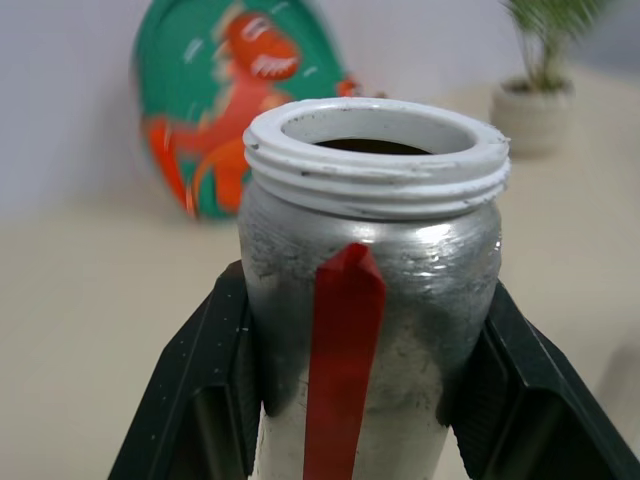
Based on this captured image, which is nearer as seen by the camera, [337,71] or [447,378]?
[447,378]

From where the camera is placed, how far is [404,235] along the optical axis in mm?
55

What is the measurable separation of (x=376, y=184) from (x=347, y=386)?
32 millimetres

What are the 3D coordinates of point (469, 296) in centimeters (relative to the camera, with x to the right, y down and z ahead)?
(2.3, 0.9, 5.9)

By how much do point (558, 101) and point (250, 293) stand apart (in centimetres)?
51.4

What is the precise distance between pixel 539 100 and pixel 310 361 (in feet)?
1.683

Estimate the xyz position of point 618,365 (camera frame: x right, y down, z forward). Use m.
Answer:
(0.195, 0.082, 0.255)

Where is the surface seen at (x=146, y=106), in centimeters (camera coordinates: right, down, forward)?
(-18.9, -14.6, 42.9)

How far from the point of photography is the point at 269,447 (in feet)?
0.256

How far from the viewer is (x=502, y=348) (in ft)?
0.203

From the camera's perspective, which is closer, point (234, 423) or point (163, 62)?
point (234, 423)

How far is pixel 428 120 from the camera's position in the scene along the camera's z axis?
0.073 meters

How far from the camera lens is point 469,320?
0.201ft

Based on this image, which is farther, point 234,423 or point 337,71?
point 337,71

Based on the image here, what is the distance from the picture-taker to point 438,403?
68 mm

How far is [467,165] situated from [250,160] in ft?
0.105

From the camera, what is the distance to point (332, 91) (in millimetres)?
495

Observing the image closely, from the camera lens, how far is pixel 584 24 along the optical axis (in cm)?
44.7

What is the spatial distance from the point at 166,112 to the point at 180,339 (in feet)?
1.397

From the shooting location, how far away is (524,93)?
1.609 ft

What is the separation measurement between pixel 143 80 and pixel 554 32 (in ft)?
1.525
